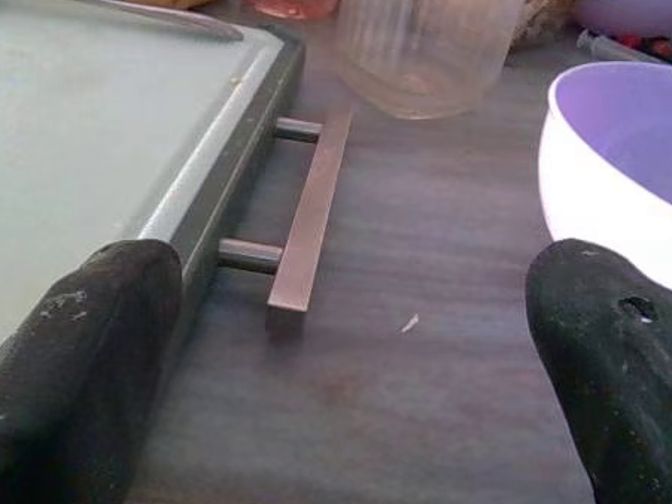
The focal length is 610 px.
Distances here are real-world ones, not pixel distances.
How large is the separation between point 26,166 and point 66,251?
45 mm

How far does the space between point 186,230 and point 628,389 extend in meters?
0.13

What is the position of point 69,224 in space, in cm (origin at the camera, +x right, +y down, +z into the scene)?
(-7.3, -0.8, 16.3)

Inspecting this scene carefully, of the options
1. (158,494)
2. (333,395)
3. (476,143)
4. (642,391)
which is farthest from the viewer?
(476,143)

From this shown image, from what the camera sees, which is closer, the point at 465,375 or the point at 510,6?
the point at 465,375

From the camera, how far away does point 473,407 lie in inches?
6.38

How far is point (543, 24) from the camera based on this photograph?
0.40 metres

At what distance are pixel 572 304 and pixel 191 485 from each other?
0.300 feet

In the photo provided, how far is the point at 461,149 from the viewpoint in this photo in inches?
11.00

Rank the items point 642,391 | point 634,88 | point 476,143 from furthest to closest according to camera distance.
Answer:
point 476,143
point 634,88
point 642,391

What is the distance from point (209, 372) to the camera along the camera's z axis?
156 mm

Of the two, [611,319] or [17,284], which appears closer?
[611,319]

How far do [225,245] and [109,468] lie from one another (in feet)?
0.37

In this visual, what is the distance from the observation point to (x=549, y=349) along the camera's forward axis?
8.9 centimetres

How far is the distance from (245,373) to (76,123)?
0.11 meters

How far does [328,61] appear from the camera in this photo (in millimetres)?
340

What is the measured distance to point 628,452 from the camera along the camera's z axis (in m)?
0.07

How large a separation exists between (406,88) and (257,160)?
0.356 feet

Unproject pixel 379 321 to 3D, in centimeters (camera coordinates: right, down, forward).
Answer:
(1.3, 2.0, 18.2)

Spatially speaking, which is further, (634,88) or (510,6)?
(510,6)

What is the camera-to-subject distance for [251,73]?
261mm

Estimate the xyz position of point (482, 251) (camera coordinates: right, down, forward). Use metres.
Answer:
(0.052, 0.000, 0.218)

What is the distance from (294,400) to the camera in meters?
0.15
